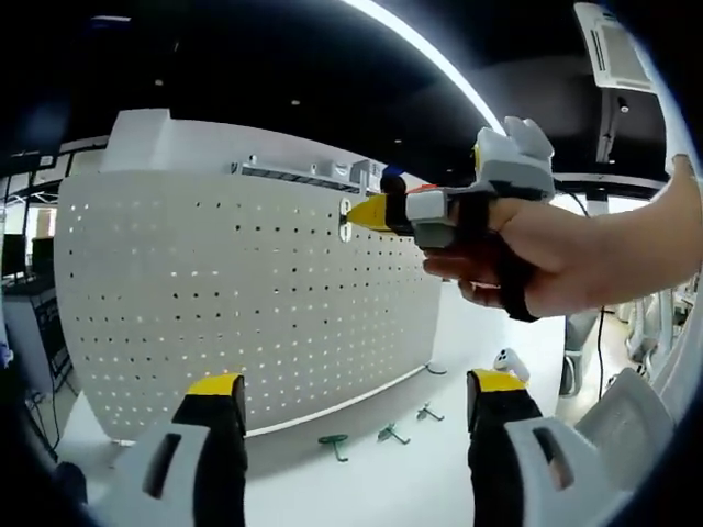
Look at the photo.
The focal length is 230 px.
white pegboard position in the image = (242, 296)
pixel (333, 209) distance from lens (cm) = 33
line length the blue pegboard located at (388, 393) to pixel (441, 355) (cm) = Blue pegboard not found.
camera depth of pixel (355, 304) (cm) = 37
